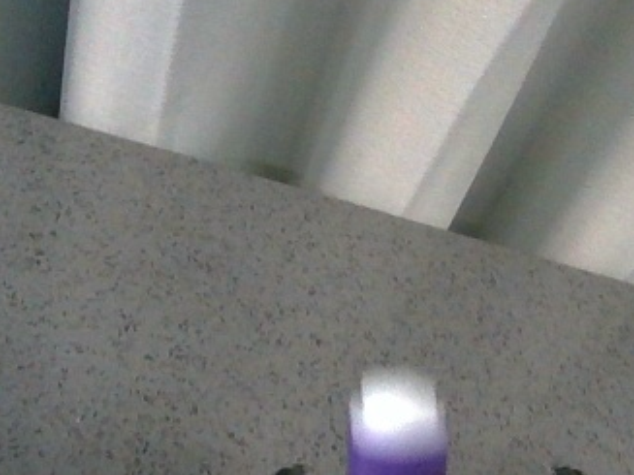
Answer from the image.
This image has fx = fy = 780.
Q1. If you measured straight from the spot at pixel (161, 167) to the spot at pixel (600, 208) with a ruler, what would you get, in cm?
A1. About 21.8 cm

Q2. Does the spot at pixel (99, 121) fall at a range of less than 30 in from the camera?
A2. Yes

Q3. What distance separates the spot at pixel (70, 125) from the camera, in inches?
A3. About 14.3 in

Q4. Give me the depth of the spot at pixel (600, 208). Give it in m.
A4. About 0.395 m

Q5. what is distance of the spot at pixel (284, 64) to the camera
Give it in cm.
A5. About 38.0 cm

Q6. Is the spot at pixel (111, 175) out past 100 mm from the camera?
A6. Yes

